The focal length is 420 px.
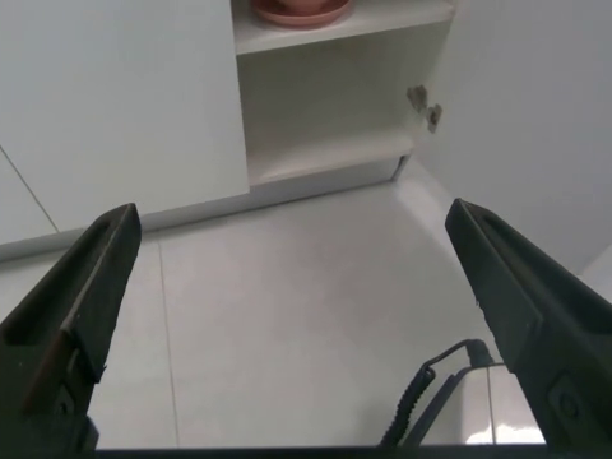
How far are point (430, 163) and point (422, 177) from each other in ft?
0.44

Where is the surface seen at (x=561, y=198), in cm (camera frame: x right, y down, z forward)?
(36.2, -4.4, 63.2)

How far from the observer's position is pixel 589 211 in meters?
0.60

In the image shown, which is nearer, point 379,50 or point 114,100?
point 114,100

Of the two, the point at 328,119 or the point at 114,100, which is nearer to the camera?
the point at 114,100

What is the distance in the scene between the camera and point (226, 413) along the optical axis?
670 millimetres

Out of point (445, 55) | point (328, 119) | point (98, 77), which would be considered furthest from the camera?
point (328, 119)

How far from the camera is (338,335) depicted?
30.22 inches

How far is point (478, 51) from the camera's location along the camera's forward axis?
68.1 cm

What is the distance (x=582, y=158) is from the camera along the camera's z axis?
583 millimetres

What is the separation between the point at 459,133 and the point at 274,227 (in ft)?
1.34

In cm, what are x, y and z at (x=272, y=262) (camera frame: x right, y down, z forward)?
(-7.2, 6.7, 86.3)

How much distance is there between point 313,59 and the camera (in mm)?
1137

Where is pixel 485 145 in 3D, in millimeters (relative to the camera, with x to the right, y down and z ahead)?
(298, -140, 734)

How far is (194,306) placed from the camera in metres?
0.79

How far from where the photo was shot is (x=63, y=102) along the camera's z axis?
573mm

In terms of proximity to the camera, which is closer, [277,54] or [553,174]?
[553,174]

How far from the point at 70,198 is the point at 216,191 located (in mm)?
263

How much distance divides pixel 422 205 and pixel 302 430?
22.11 inches

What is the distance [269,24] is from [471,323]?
24.72 inches

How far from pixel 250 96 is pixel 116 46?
485 mm

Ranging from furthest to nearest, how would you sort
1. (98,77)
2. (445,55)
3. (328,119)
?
(328,119)
(445,55)
(98,77)

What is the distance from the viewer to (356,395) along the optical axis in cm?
70.2
